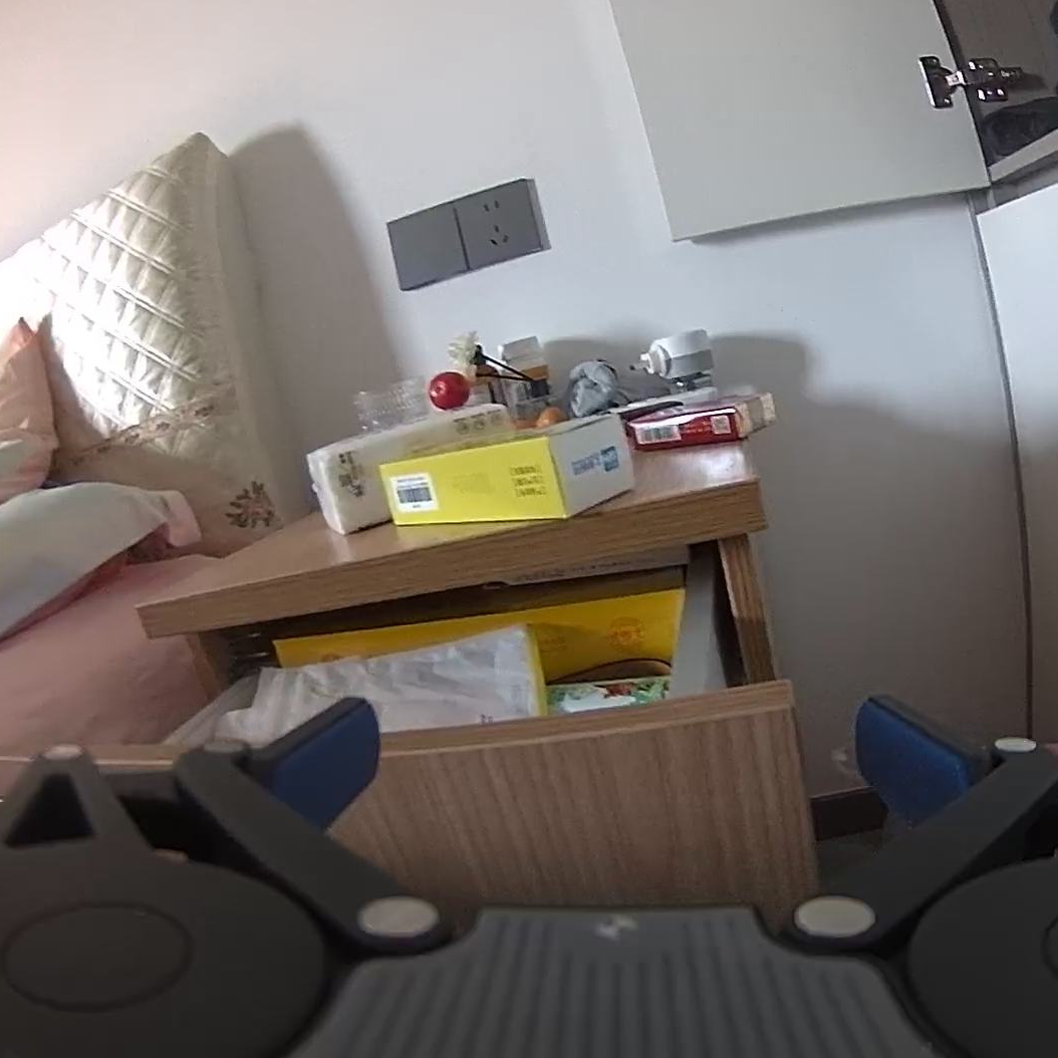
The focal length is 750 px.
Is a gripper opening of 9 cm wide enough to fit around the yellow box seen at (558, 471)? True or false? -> true
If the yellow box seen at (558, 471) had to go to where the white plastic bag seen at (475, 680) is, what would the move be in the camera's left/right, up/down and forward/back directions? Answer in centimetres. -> 5.5 cm to the left; 11.6 cm down; 7.5 cm forward
